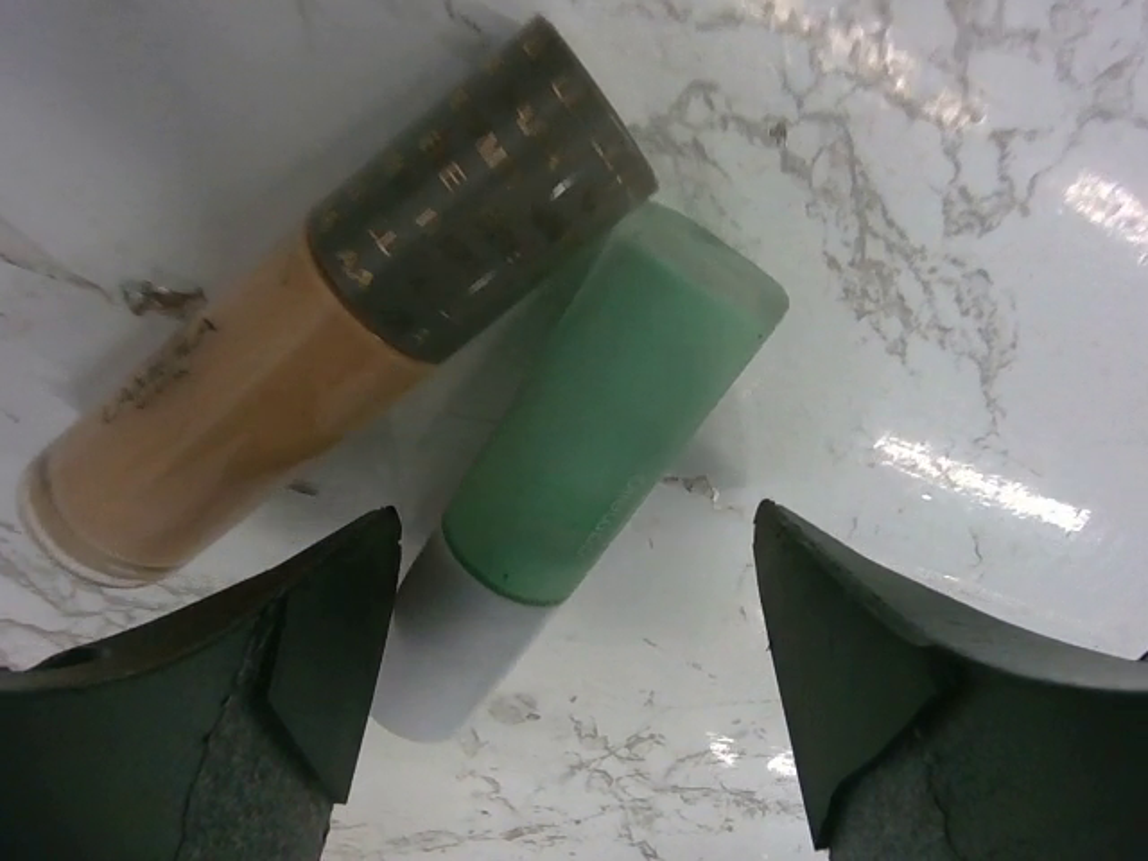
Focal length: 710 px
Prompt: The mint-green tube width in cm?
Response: 2.9 centimetres

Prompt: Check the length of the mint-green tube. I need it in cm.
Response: 7.4 centimetres

